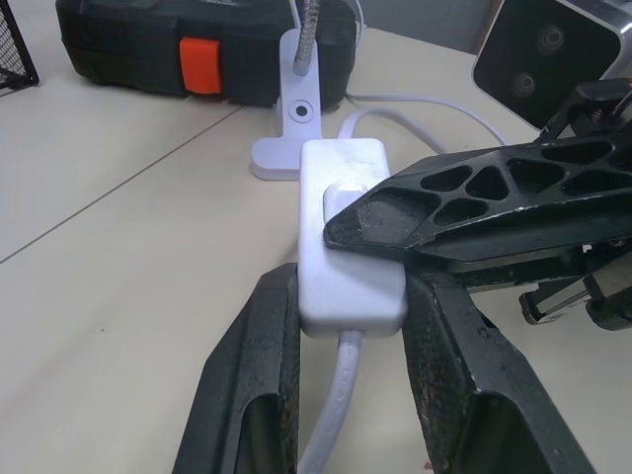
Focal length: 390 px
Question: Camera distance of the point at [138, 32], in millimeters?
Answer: Its depth is about 305 mm.

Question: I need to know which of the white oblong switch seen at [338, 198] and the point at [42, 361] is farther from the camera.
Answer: Looks like the point at [42, 361].

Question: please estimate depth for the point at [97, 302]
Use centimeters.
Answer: The point at [97, 302] sits about 19.1 cm away.

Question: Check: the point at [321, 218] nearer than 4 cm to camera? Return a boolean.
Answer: False

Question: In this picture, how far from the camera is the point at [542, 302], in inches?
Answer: Looks like 5.1 in.

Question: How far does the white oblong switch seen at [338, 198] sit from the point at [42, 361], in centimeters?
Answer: I get 15.5 cm.

